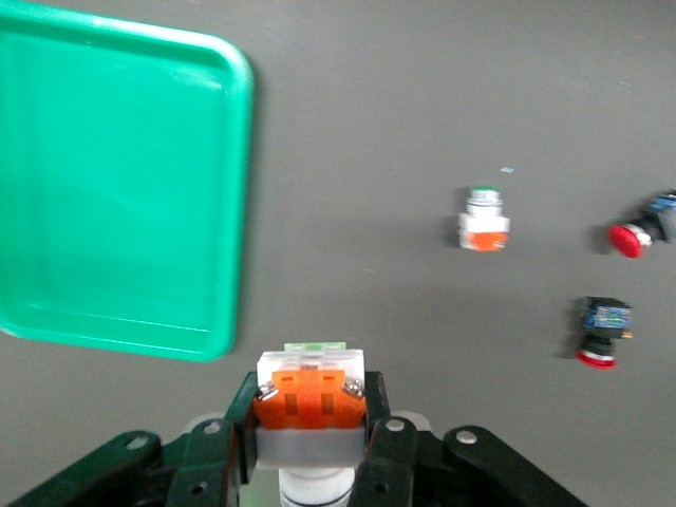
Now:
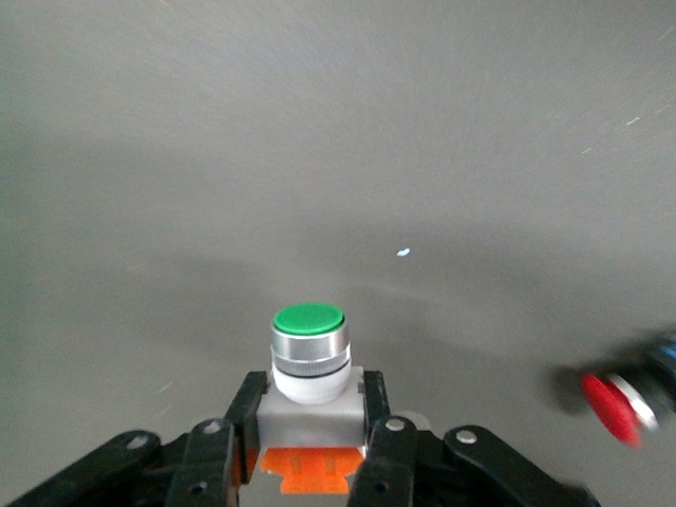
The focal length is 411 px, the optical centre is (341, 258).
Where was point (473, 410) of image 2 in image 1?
[549, 259]
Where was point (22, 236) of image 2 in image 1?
[290, 187]
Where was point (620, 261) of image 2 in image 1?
[624, 161]
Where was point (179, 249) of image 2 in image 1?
[382, 184]
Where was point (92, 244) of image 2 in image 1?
[331, 187]
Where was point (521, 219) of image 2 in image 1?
[570, 144]
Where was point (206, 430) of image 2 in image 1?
on the gripper
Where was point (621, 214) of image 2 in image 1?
[623, 135]
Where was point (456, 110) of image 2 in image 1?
[534, 89]
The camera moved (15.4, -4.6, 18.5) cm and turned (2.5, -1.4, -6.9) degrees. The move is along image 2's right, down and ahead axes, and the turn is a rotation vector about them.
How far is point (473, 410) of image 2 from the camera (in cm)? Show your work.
Same point in image 1: (549, 259)
Lens distortion: small
Without the rotation = (549, 259) rotated by (-2.5, 1.4, 6.9) degrees = (560, 303)
Parallax in y = 303 - 410 = -107 px
Pixels from centre = 303 - 258 = 45 px
Depth = (focal length * move down - pixels from centre * move ahead) / parallax = (411 * (-4.6) - 45 * 18.5) / (-107) = (-1890.6 - 832.5) / (-107) = -2723.1 / (-107) = 25.4 cm
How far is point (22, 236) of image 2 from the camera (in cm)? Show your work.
Same point in image 1: (290, 187)
Lens distortion: small
Without the rotation = (290, 187) rotated by (-2.5, 1.4, 6.9) degrees = (308, 201)
Parallax in x = 308 - 22 = 286 px
Pixels from centre = 308 - 341 = -33 px
Depth = (focal length * move right - pixels from centre * move ahead) / parallax = (411 * 15.4 - (-33) * 18.5) / 286 = (6329.4 - (-610.5)) / 286 = 6939.9 / 286 = 24.3 cm
